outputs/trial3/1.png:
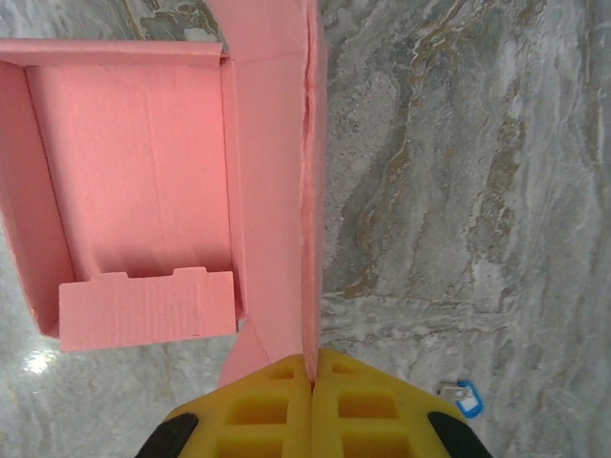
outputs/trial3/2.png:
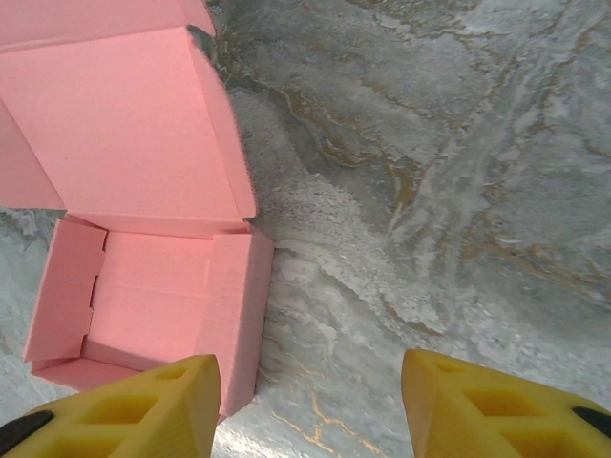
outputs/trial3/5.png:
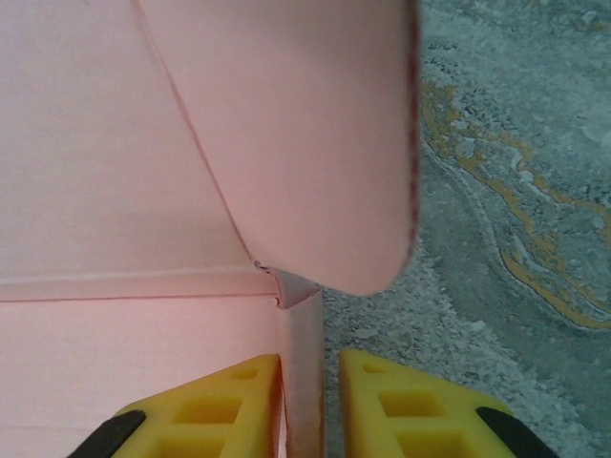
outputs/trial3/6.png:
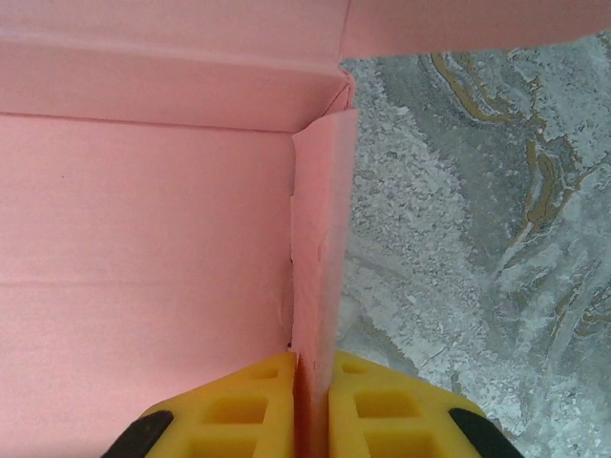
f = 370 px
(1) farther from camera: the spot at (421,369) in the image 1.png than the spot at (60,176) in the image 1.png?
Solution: Yep
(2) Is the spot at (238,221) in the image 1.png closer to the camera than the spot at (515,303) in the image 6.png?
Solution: Nope
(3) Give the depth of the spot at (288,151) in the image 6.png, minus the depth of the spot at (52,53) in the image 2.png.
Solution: -91 mm
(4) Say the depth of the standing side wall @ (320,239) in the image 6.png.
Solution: Roughly 67 mm
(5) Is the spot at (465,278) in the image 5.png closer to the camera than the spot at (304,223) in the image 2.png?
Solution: Yep
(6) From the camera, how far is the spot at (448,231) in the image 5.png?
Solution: Roughly 102 mm
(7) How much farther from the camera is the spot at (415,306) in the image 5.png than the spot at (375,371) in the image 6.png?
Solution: 24 mm
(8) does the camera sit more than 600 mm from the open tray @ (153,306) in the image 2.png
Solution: Nope
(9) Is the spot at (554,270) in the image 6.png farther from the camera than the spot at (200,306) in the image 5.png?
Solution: Yep
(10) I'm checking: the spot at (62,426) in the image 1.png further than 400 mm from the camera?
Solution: Nope
